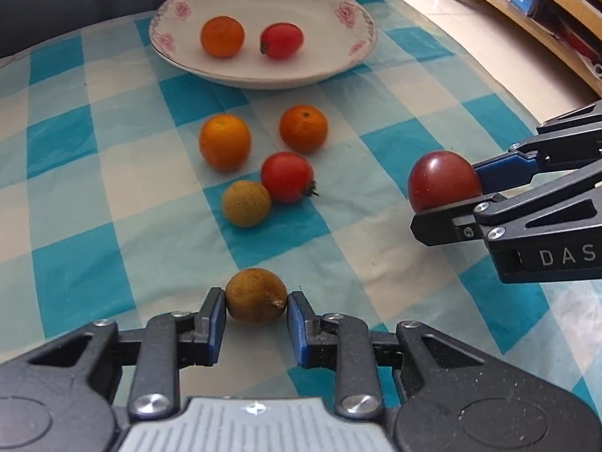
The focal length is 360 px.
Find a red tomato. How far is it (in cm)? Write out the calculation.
Position in the image: (285, 173)
Opposite edges: (261, 182), (313, 172)
Apparent size = sqrt((313 - 261)^2 + (182 - 172)^2) = 53 px
Physical size ≈ 2.9 cm
Distance from the camera = focal length * physical size / apparent size = 360 * 2.9 / 53 = 19.7 cm
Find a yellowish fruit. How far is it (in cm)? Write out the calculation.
Position in the image: (255, 294)
Opposite edges: (256, 268), (256, 325)
Apparent size = 325 - 268 = 57 px
Physical size ≈ 2.4 cm
Distance from the camera = focal length * physical size / apparent size = 360 * 2.4 / 57 = 15.2 cm
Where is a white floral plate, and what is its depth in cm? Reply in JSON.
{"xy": [337, 29], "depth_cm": 27.6}
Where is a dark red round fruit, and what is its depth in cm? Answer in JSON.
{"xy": [441, 178], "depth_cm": 15.6}
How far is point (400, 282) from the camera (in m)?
0.178
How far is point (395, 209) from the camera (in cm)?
20.1
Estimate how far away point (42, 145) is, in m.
0.221
